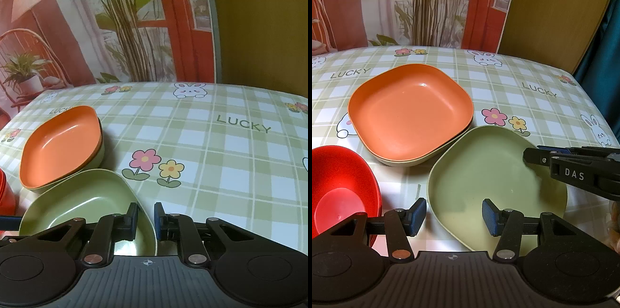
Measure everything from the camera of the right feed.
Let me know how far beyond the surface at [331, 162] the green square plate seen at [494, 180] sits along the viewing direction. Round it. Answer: 6 centimeters.
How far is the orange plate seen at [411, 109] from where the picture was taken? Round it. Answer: 24 centimeters.
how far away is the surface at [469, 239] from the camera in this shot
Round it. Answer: 16 centimeters.
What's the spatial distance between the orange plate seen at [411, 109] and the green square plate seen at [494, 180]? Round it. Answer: 15 centimeters.
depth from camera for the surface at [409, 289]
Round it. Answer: 4 centimeters.
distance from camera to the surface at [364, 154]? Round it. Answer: 20 centimeters.
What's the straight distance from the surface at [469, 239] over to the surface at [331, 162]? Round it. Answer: 16 centimeters.
